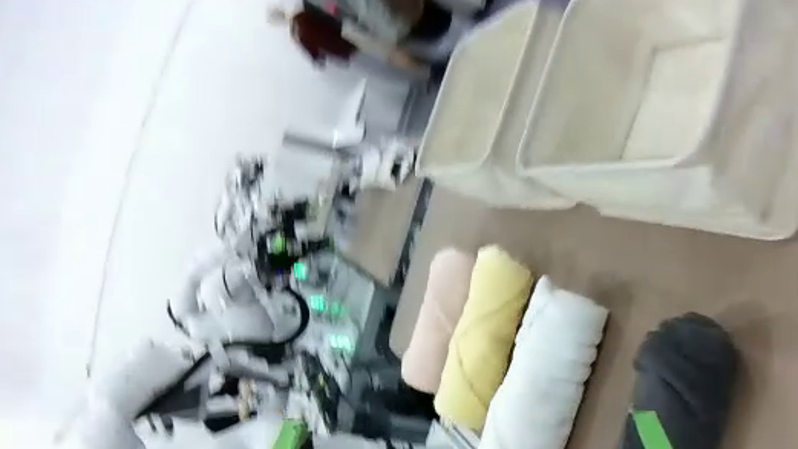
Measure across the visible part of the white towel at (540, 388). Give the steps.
Physical size ≈ 7.8 cm
Edges: (506, 376), (580, 402)
Apparent size = sqrt((580 - 506)^2 + (402 - 376)^2) = 78 px
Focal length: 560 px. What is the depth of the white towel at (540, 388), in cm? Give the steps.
Distance from the camera = focal length * physical size / apparent size = 560 * 7.8 / 78 = 56.0 cm
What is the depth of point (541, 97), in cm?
56.1
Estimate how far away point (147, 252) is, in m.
4.299
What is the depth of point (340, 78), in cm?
491.7
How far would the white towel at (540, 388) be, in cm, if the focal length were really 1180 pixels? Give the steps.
Distance from the camera = focal length * physical size / apparent size = 1180 * 7.8 / 78 = 118.0 cm
